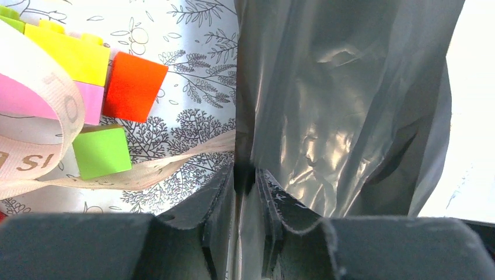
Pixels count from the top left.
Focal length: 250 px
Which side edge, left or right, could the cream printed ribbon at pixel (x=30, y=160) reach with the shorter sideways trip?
left

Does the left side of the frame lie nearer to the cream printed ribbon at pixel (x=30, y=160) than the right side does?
yes

